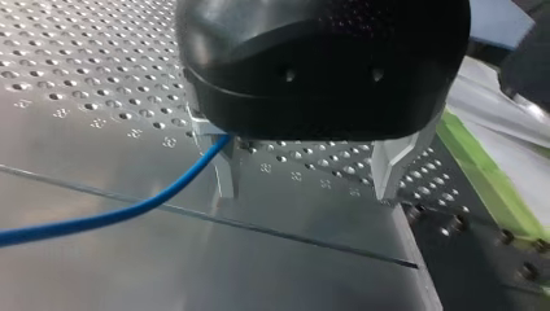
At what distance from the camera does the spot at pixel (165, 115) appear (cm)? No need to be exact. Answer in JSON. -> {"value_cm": 25}
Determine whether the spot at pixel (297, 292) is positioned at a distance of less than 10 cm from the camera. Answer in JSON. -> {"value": false}
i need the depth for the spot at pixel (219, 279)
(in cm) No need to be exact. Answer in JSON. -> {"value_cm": 17}
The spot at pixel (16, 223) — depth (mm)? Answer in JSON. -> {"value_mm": 155}
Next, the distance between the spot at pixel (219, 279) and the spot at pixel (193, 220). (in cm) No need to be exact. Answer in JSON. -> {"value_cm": 3}
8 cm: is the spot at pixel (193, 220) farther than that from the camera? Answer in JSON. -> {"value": true}
